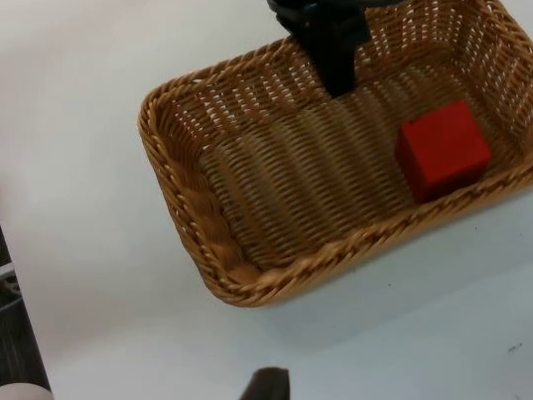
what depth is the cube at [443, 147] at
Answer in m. approximately 0.43 m
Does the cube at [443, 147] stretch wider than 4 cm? yes
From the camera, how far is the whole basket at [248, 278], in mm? approximately 427 mm
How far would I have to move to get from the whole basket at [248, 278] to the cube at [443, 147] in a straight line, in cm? approximately 17 cm
